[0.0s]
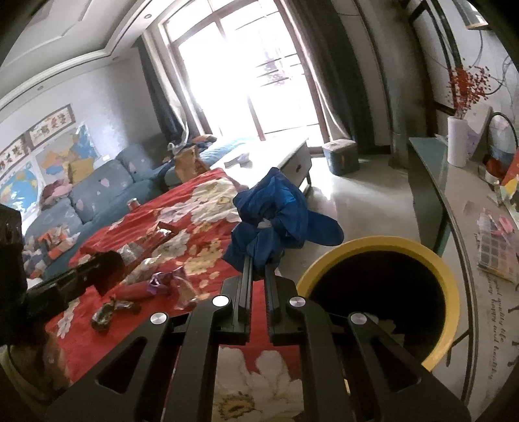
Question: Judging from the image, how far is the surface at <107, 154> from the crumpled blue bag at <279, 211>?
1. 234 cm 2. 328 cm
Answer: 2

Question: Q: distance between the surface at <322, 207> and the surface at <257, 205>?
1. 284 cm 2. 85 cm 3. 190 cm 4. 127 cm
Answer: 4

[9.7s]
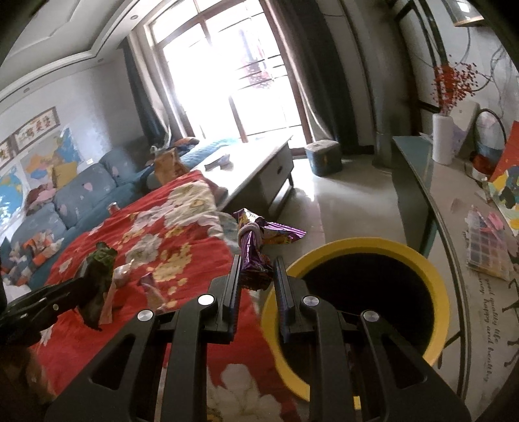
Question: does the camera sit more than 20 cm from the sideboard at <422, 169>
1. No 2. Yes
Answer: 2

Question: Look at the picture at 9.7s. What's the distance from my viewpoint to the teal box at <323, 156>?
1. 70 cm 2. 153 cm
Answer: 2

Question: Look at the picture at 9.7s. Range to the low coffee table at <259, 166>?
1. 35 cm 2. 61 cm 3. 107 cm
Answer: 3

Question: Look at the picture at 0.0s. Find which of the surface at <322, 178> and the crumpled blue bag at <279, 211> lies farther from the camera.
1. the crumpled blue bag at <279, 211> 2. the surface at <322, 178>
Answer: 2

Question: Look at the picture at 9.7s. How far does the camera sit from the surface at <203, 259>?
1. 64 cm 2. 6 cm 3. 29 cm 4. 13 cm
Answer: 3

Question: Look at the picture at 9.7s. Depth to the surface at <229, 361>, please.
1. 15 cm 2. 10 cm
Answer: 1

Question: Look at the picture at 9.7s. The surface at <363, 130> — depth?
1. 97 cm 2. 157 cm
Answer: 2

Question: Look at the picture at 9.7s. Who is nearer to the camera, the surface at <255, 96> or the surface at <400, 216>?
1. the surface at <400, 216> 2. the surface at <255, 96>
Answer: 1

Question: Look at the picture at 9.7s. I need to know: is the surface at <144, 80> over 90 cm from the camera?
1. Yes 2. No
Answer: 1

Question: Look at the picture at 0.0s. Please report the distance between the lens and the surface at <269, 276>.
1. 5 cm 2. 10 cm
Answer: 2

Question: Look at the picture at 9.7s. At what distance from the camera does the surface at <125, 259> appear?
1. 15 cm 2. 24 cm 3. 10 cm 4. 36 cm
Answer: 4

